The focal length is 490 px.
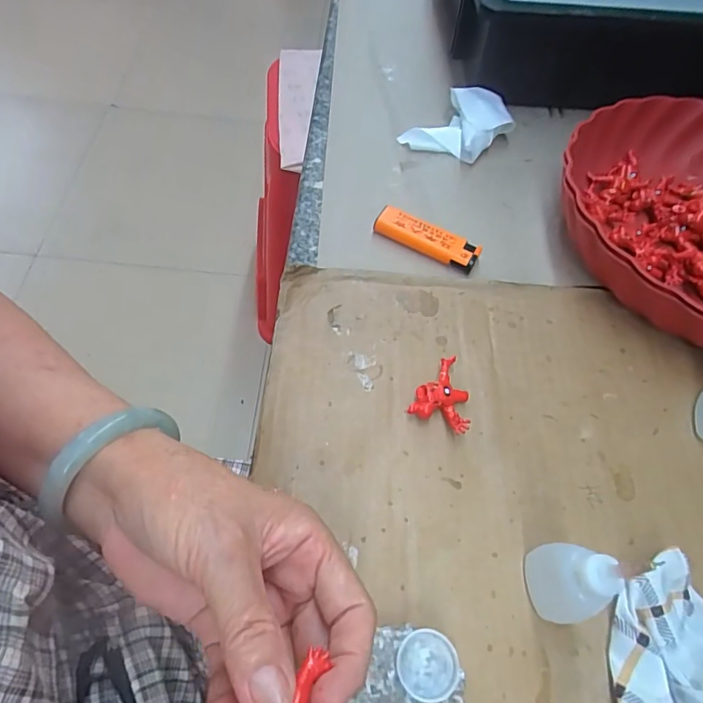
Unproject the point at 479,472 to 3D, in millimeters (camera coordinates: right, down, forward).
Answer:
(74, 70, 286)

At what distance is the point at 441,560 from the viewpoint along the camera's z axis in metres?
0.26

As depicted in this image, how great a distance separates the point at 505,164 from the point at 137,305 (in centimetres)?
119.2

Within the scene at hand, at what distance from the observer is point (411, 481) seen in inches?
10.99

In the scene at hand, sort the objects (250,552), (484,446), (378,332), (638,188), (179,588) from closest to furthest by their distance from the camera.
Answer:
(250,552) → (179,588) → (484,446) → (378,332) → (638,188)

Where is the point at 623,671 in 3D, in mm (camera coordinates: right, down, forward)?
(129, 151, 234)

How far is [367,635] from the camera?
0.617 ft

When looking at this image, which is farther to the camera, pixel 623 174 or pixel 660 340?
pixel 623 174

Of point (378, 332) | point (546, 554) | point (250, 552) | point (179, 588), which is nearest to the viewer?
point (250, 552)

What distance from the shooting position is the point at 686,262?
350 mm

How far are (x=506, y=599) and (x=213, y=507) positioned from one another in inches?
6.33

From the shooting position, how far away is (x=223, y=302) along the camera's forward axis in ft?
4.41

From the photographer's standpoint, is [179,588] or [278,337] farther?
[278,337]

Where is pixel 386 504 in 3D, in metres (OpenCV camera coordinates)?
(0.020, 0.084, 0.272)

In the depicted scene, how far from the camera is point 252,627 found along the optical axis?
0.557 feet

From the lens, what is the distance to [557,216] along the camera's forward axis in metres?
0.39

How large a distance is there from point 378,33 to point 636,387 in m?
0.48

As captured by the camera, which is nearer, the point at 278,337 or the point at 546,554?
the point at 546,554

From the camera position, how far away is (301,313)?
329 millimetres

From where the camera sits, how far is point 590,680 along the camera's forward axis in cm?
24.0

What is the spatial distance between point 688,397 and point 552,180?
0.681 ft

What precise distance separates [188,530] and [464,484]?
0.16 meters

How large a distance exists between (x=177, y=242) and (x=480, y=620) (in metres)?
2.04
